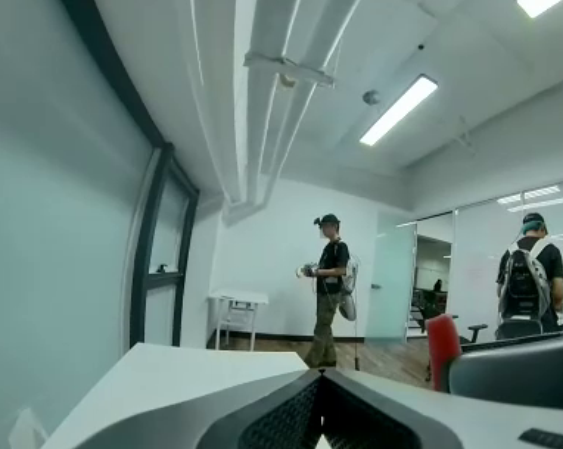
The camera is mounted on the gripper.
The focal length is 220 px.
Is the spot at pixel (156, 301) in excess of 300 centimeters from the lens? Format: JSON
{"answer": false}
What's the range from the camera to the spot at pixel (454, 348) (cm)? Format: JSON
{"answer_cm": 7}
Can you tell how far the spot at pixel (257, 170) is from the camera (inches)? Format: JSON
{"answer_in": 87}
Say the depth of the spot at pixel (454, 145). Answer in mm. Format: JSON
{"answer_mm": 2954}
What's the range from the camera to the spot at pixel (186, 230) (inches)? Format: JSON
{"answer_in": 86}
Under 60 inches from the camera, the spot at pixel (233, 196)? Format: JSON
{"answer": false}
